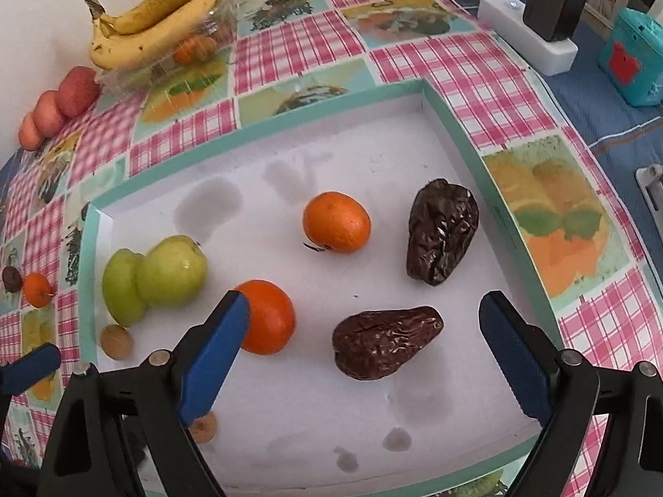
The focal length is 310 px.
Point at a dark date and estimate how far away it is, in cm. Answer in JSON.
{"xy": [373, 343], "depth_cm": 12.7}
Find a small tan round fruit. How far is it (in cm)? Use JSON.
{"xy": [115, 339], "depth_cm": 14.3}
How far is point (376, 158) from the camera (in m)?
0.203
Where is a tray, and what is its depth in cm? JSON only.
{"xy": [298, 445], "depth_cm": 13.1}
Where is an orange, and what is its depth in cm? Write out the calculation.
Position in the image: (337, 224)
Opposite edges: (303, 212), (370, 231)
Span in pixels = √((370 − 303)² + (231 − 212)²) = 70 px
Actual span ≈ 3.6 cm
Depth = focal length × actual span / span in pixels = 310 × 3.6 / 70 = 15.9 cm
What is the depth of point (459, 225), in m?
0.150
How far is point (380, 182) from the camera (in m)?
0.195
